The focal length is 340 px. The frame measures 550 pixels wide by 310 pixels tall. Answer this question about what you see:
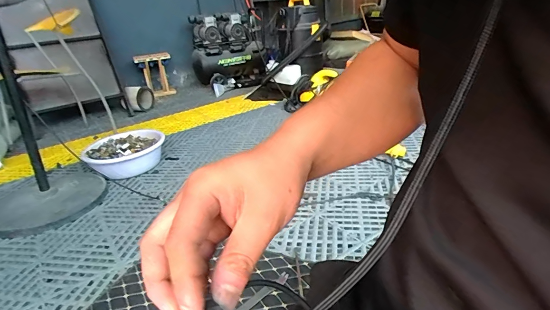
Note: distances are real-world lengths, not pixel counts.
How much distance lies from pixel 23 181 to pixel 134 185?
2.213 ft

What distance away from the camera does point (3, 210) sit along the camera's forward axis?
1.36 meters

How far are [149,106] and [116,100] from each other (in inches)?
10.11

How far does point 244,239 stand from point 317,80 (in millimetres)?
1981

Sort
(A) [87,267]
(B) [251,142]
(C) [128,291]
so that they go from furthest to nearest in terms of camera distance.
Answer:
(B) [251,142]
(A) [87,267]
(C) [128,291]

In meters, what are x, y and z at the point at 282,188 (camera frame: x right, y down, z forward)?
(0.005, 0.024, 0.241)

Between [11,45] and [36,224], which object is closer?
[36,224]

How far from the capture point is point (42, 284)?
3.216 feet

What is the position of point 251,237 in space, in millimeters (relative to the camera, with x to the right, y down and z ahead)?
(-16, 54, 224)

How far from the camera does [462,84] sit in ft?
0.41

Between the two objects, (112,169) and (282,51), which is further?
(282,51)

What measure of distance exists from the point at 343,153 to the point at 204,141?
1.67 metres

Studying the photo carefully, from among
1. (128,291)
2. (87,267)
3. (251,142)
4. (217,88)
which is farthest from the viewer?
(217,88)

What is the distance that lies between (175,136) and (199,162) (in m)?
0.51

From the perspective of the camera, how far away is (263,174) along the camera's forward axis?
0.24m

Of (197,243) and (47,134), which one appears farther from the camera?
(47,134)

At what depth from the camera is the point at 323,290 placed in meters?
0.46

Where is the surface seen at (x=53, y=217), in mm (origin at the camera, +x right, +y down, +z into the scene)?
(-838, 238, 1276)

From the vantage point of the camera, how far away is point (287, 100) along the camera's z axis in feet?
7.83

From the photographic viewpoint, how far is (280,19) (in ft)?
8.23

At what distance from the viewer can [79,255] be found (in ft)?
3.58

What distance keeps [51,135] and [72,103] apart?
348 mm

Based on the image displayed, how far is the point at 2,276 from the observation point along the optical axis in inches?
40.89
